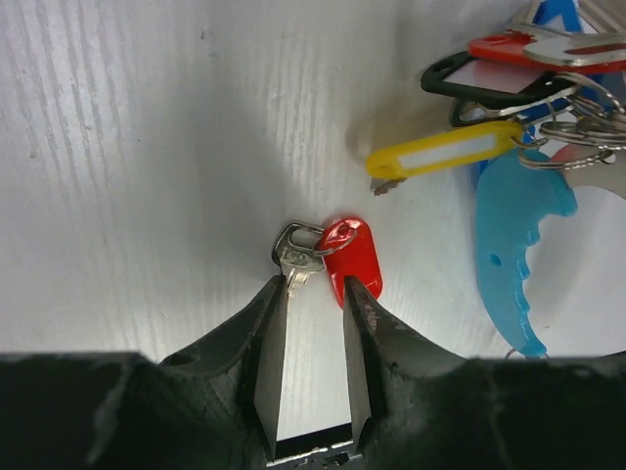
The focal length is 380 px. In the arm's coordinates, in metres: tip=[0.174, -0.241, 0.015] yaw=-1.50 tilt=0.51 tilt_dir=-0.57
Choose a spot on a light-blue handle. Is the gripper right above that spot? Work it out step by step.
Light-blue handle: at (515, 196)
Spot straight below the gripper: (307, 273)
Error right in the image: about 0.070 m
Error up in the image: about 0.035 m
Image right, in the arm's axes = (cos(yaw), sin(yaw)) = (cos(-1.50), sin(-1.50)) = (0.071, -0.997)
Image up, in the arm's axes = (-sin(yaw), cos(yaw)) = (0.997, 0.071)
Move = error right * image right + error up * image up = 0.070 * (0.071, -0.997) + 0.035 * (0.997, 0.071) = (0.040, -0.067) m
Goal = tip + move = (0.174, -0.241) + (0.040, -0.067) = (0.214, -0.308) m
Length of the move = sqrt(0.040^2 + (-0.067)^2) = 0.078 m
Lined up (within 0.02 m)? 0.078 >= 0.02, so no
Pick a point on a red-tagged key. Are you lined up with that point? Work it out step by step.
Red-tagged key: at (355, 259)
Spot straight below the gripper: (307, 273)
Error right in the image: about 0.018 m
Error up in the image: about 0.006 m
Image right, in the arm's axes = (cos(yaw), sin(yaw)) = (cos(-1.50), sin(-1.50)) = (0.071, -0.997)
Image up, in the arm's axes = (-sin(yaw), cos(yaw)) = (0.997, 0.071)
Move = error right * image right + error up * image up = 0.018 * (0.071, -0.997) + 0.006 * (0.997, 0.071) = (0.007, -0.018) m
Goal = tip + move = (0.174, -0.241) + (0.007, -0.018) = (0.181, -0.259) m
Length of the move = sqrt(0.007^2 + (-0.018)^2) = 0.019 m
Lined up (within 0.02 m)? 0.019 < 0.02, so yes
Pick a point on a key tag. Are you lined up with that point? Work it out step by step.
Key tag: at (464, 146)
Spot straight below the gripper: (307, 273)
Error right in the image: about 0.044 m
Error up in the image: about 0.055 m
Image right, in the arm's axes = (cos(yaw), sin(yaw)) = (cos(-1.50), sin(-1.50)) = (0.071, -0.997)
Image up, in the arm's axes = (-sin(yaw), cos(yaw)) = (0.997, 0.071)
Move = error right * image right + error up * image up = 0.044 * (0.071, -0.997) + 0.055 * (0.997, 0.071) = (0.058, -0.040) m
Goal = tip + move = (0.174, -0.241) + (0.058, -0.040) = (0.232, -0.281) m
Length of the move = sqrt(0.058^2 + (-0.040)^2) = 0.070 m
Lined up (within 0.02 m)? 0.070 >= 0.02, so no
